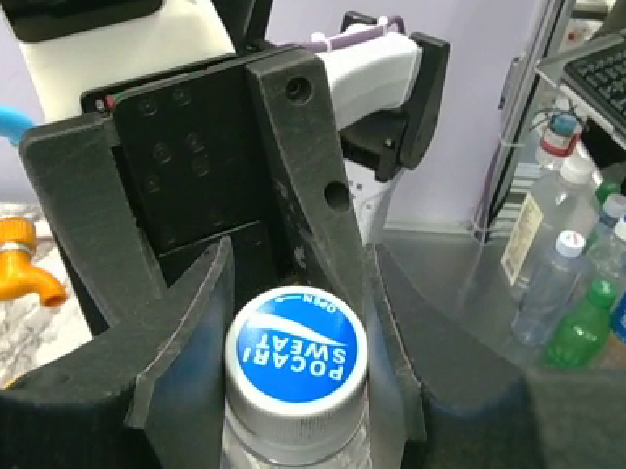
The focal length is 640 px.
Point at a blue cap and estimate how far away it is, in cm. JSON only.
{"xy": [296, 340], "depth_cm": 12.9}
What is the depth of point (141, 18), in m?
0.188
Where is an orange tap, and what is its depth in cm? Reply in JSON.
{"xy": [12, 278], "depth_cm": 48.5}
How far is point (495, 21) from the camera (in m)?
0.843
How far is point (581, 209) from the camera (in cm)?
84.8
